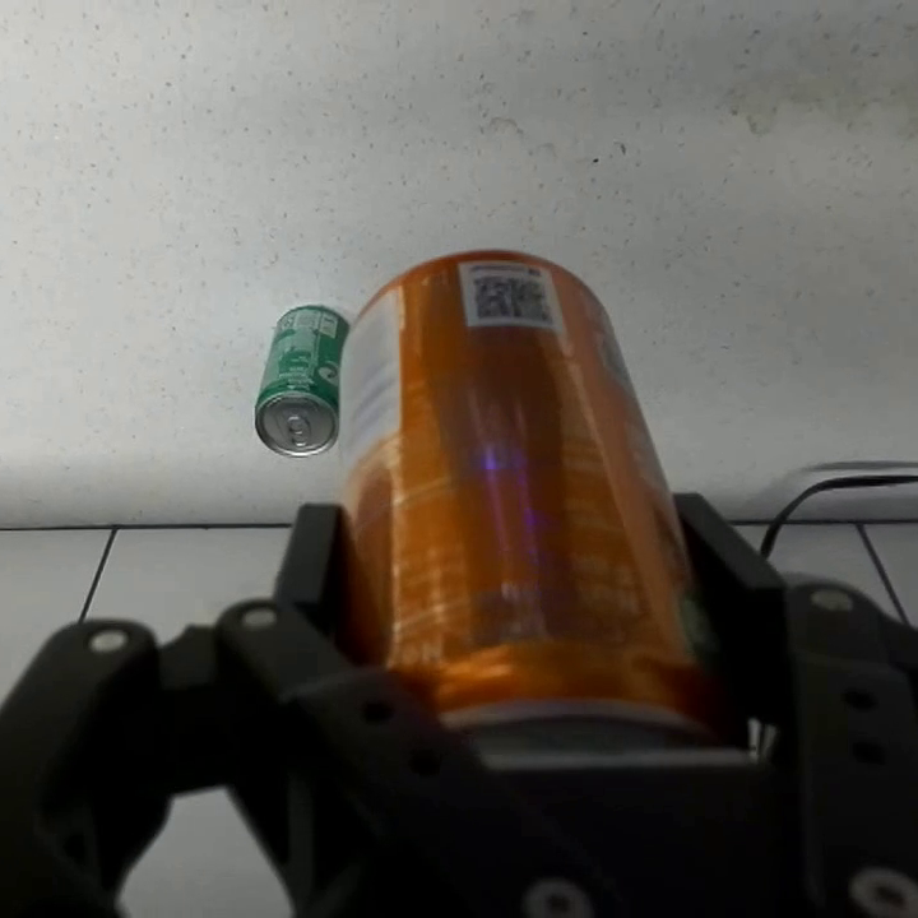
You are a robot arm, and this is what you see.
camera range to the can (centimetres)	14.1
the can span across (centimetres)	5.2
